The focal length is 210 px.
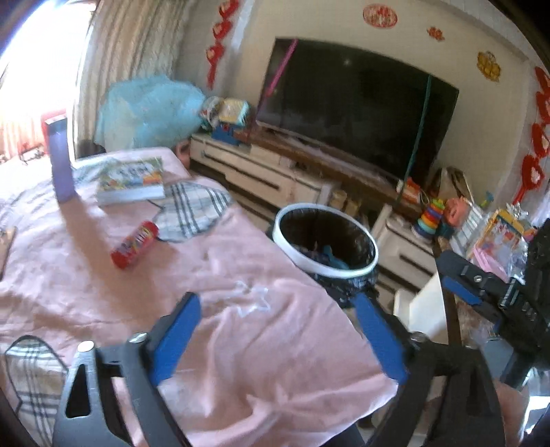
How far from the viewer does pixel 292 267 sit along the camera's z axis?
1.022 feet

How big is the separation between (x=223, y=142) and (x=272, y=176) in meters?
0.512

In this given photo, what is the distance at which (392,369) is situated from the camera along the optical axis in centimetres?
6.2

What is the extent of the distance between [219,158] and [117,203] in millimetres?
1186

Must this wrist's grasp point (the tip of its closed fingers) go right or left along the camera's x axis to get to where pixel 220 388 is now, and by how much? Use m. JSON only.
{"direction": "left", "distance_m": 0.055}

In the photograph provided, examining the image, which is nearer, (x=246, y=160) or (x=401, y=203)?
(x=401, y=203)

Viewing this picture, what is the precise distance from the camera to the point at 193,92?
55.23 inches

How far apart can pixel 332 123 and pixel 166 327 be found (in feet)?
4.354

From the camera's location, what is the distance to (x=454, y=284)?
11.3 centimetres

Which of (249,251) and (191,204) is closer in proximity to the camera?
(249,251)

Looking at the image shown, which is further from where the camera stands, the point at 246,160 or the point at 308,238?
the point at 246,160

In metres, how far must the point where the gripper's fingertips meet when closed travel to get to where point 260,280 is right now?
0.164

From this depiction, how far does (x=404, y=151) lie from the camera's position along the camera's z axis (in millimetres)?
961

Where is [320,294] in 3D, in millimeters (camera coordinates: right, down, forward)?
(60, 84, 285)

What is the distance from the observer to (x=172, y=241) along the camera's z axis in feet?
1.006

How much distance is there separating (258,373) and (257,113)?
1.469 meters

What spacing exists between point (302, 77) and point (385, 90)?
532 millimetres

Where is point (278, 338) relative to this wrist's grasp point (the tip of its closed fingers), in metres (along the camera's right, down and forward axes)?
(0.002, 0.085, 0.094)

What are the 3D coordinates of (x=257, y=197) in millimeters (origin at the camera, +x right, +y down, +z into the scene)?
(-129, -245, 1389)

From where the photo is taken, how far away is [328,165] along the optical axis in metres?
1.062

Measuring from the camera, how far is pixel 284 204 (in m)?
1.278

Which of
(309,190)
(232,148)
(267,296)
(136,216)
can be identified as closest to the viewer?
(267,296)

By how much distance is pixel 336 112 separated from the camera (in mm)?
1085

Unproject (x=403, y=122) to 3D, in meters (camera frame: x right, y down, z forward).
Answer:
(0.689, -0.611, 0.889)

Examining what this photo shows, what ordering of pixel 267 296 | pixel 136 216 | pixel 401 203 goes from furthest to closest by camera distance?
pixel 401 203 → pixel 136 216 → pixel 267 296

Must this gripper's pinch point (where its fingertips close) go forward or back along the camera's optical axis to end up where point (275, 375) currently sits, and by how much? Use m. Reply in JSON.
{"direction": "forward", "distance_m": 0.057}

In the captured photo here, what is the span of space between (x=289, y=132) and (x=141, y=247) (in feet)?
4.224
